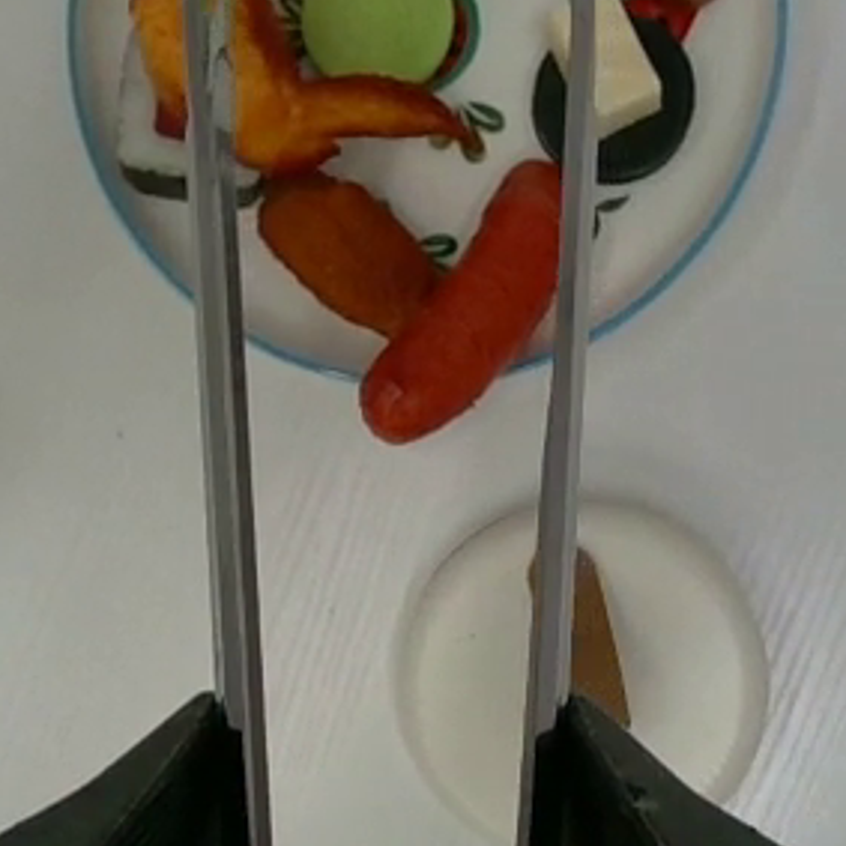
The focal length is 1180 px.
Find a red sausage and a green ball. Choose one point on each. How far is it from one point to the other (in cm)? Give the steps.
Red sausage: pixel (461, 345), depth ≈ 30.7 cm
Green ball: pixel (378, 7), depth ≈ 33.7 cm
Difference in the image plane ≈ 10.5 cm
Depth difference = 33.7 - 30.7 = 3.0 cm
Straight-line distance = √(difference in the image plane² + depth difference²) = √(10.5² + 3.0²) = 10.9 cm
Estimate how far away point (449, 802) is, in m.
0.339
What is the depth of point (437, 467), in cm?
35.5
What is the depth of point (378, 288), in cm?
33.1
